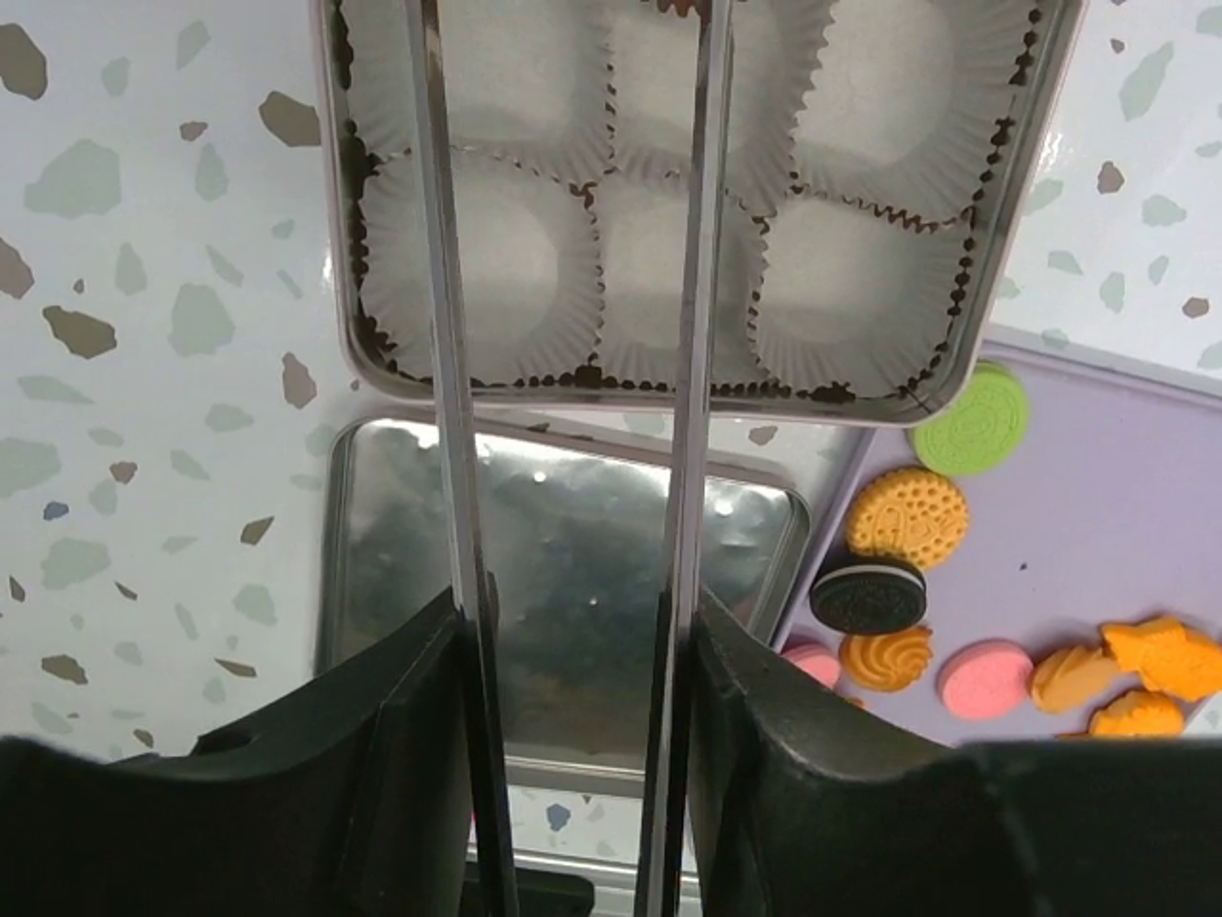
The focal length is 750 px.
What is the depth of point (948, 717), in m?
0.364
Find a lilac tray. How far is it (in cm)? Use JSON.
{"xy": [1096, 526], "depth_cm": 31.4}
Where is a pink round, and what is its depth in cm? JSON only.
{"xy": [982, 679], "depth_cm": 34.3}
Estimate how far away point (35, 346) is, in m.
0.254
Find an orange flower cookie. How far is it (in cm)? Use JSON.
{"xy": [909, 514], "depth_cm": 29.2}
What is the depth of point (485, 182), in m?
0.231
